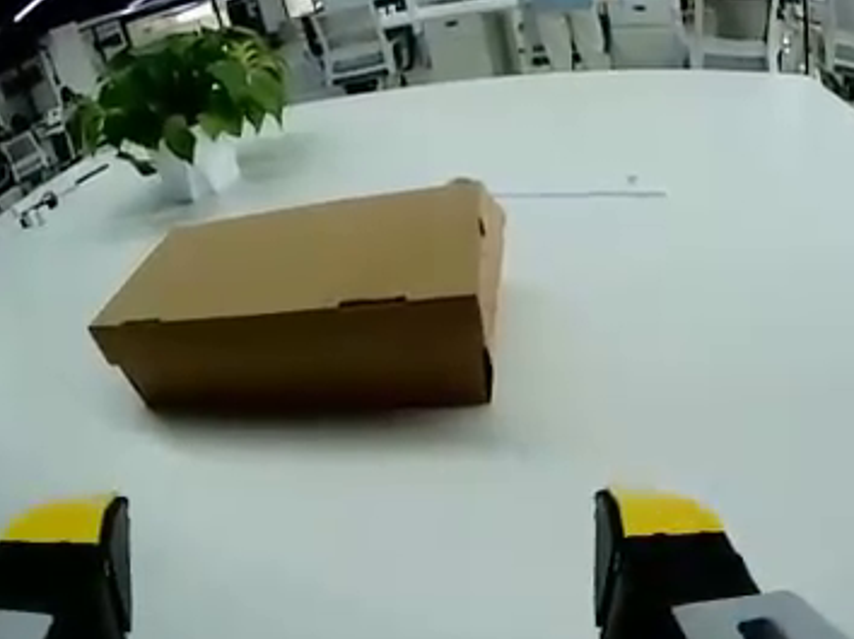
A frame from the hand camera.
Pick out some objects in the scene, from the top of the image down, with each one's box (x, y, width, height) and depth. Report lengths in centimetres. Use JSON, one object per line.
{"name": "white office chair", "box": [314, 5, 84, 82], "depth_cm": 316.9}
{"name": "white cabinet", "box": [425, 14, 91, 68], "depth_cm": 295.8}
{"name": "green potted plant", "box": [77, 29, 210, 171], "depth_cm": 71.2}
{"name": "white office chair", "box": [0, 133, 48, 50], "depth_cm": 473.5}
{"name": "brown cardboard box", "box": [89, 181, 415, 231], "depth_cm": 28.6}

